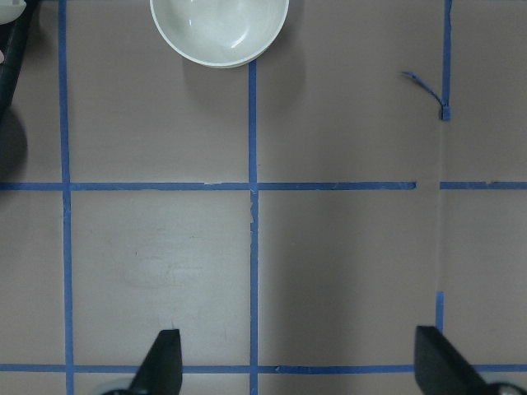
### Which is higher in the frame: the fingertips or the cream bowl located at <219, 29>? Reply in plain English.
The cream bowl located at <219, 29> is higher in the frame.

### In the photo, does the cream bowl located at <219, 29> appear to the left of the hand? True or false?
true

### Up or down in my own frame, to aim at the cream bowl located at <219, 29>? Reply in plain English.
Up.

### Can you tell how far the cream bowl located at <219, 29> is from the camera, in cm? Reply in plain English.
Maybe 47.3 centimeters.

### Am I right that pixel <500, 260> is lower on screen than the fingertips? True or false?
False.

